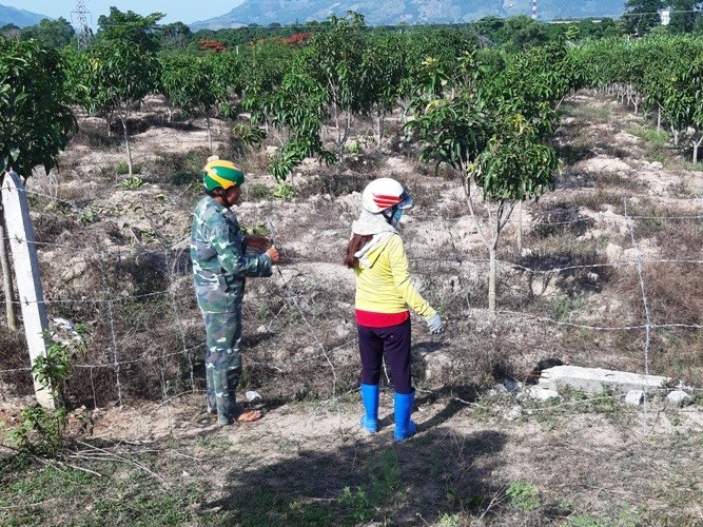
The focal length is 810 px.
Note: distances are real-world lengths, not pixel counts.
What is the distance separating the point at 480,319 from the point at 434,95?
4.99m

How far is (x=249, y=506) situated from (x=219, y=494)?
0.24 m

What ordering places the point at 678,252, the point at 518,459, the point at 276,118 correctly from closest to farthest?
the point at 518,459, the point at 678,252, the point at 276,118

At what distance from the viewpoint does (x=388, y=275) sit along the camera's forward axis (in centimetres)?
488

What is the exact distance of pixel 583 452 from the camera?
488 cm

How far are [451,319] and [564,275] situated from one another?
300 cm

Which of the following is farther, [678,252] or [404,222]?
[404,222]

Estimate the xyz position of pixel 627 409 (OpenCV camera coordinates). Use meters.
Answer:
(1.92, 1.01, 5.47)

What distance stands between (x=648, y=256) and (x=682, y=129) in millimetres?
11376

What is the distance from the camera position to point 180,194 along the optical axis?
14.1 meters

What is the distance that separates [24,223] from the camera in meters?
5.47

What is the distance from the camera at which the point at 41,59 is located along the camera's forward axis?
317 inches

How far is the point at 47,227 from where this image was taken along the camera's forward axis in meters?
10.4

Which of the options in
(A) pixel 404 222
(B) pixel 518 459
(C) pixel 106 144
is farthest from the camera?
(C) pixel 106 144

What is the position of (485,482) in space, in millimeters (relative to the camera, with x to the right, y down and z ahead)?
(764, 1249, 4536)

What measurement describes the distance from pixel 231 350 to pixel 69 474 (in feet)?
3.93

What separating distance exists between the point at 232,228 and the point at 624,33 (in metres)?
78.0

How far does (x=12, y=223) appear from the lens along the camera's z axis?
5.49m

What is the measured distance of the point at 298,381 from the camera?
19.9ft

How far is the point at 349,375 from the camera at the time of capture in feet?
20.1

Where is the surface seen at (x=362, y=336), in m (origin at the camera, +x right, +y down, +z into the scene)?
(0.07, 0.46, 5.09)

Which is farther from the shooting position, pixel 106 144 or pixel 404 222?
pixel 106 144

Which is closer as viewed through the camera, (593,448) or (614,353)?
(593,448)
